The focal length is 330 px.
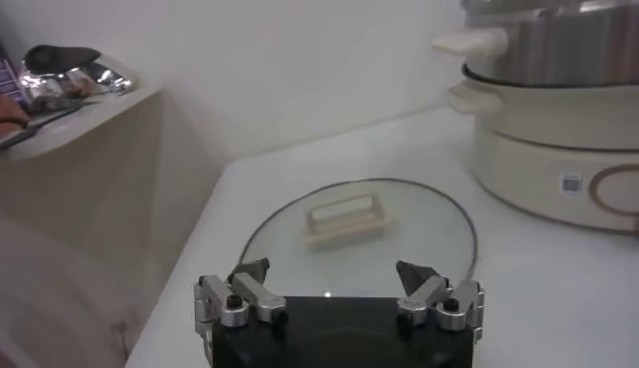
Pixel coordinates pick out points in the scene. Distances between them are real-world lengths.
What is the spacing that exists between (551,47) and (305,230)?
292mm

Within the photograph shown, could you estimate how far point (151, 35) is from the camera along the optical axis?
0.614m

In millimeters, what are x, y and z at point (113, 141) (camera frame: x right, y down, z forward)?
(-455, -97, 713)

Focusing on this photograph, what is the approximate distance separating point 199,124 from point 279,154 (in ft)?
0.604

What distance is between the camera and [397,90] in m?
0.678

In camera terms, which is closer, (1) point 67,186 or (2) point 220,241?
(2) point 220,241

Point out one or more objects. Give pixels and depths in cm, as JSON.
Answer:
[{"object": "cover", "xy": [359, 222], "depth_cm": 37.5}]

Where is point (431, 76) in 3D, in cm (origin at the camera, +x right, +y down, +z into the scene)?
(22.6, -22.2, 66.7)

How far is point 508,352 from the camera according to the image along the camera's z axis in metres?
0.249

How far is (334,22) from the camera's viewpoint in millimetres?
614

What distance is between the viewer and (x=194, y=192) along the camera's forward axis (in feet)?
2.564

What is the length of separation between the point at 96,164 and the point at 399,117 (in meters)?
0.686

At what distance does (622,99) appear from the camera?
0.248 metres

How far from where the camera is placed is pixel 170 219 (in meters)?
0.818

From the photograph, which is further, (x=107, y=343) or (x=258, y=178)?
(x=107, y=343)

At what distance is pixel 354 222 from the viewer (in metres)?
0.377

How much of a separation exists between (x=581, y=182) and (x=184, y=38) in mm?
653

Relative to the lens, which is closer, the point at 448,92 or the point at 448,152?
the point at 448,92
